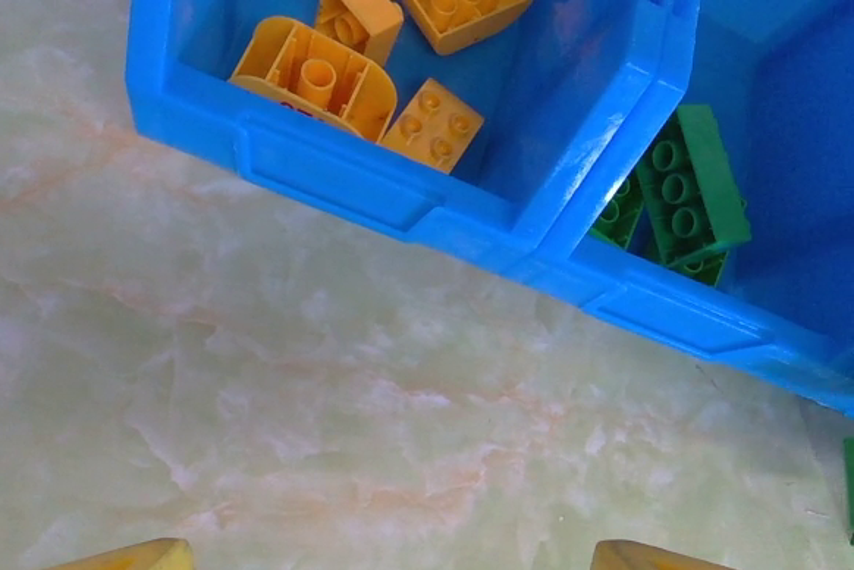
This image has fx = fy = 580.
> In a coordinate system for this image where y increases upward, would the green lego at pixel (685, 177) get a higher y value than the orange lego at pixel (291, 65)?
no
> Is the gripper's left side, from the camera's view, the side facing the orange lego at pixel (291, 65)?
yes
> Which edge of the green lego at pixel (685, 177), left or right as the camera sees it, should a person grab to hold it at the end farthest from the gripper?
right
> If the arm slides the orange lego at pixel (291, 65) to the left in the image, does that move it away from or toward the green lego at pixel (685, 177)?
away from
